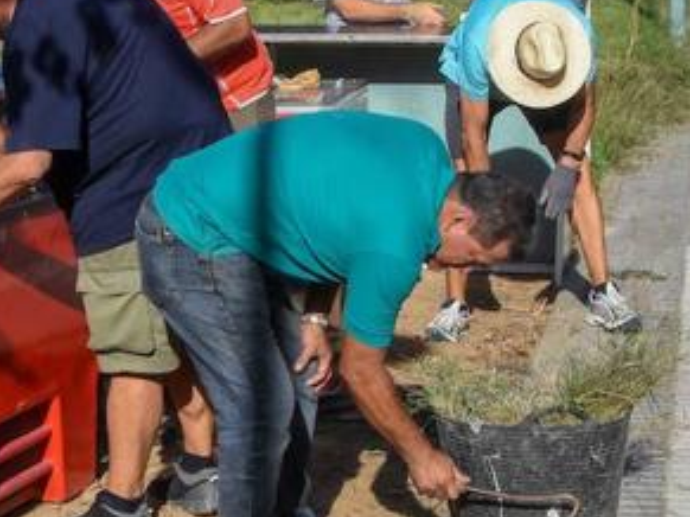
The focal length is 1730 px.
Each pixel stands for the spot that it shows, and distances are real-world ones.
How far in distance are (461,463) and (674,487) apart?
40.6 inches

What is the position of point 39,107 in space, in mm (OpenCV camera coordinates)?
(-785, -386, 4401)

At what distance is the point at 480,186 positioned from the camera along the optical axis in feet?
12.5

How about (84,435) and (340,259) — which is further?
(84,435)

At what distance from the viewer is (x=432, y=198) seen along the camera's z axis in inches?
150

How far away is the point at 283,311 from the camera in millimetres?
4400

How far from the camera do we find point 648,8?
2260 cm

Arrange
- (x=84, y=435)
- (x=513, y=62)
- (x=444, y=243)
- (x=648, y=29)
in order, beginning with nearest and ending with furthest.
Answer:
(x=444, y=243) < (x=84, y=435) < (x=513, y=62) < (x=648, y=29)

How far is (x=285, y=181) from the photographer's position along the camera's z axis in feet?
13.1

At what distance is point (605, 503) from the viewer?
4.91 m

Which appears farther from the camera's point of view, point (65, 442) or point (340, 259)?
point (65, 442)

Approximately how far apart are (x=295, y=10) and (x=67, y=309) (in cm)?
1813

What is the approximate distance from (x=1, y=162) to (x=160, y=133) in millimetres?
468

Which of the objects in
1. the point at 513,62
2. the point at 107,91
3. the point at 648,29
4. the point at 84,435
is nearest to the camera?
the point at 107,91

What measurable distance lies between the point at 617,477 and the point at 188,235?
4.96ft

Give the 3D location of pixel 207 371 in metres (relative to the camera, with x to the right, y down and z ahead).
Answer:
(-0.34, 0.28, 4.33)

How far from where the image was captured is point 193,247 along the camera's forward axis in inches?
164

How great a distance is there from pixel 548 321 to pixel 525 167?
84cm

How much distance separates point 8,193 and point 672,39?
1496 centimetres

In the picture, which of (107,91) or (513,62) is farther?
(513,62)

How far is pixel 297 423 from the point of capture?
467 cm

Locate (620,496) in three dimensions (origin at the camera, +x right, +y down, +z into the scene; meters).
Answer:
(0.83, 0.72, 5.33)

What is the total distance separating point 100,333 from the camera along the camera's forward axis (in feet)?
15.9
